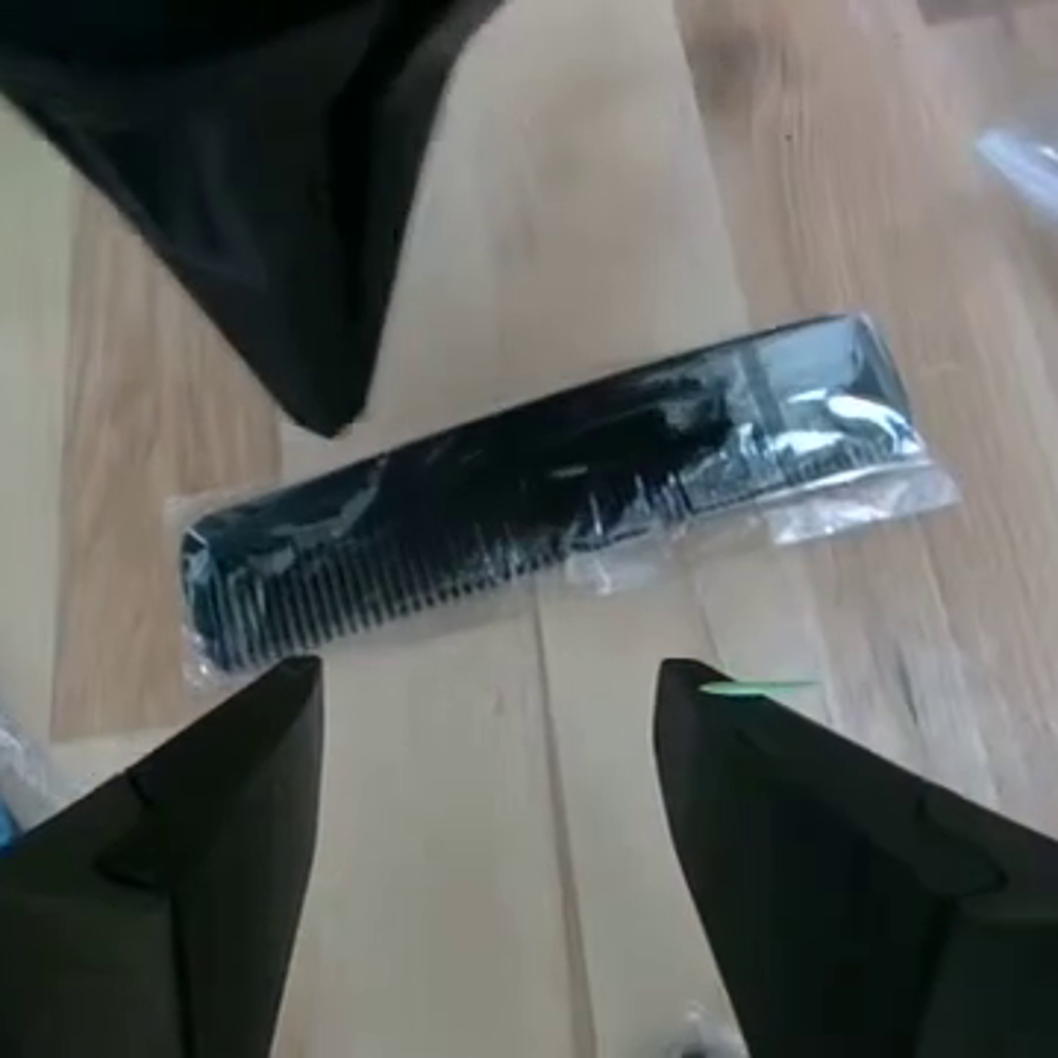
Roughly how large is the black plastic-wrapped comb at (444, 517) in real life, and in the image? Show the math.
Physical span: about 12.9 cm
Edge pixels: (186, 596), (898, 381)
Span in pixels = sqrt((898 - 186)^2 + (596 - 381)^2) = 744 px
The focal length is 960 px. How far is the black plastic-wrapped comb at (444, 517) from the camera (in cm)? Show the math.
Distance from the camera = focal length * physical span / span in pixels = 960 * 12.9 / 744 = 16.6 cm
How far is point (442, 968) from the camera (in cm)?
14.6
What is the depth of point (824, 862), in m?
0.071
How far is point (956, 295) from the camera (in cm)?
16.1
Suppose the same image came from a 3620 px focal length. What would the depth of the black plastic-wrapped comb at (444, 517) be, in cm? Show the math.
Distance from the camera = focal length * physical span / span in pixels = 3620 * 12.9 / 744 = 62.8 cm
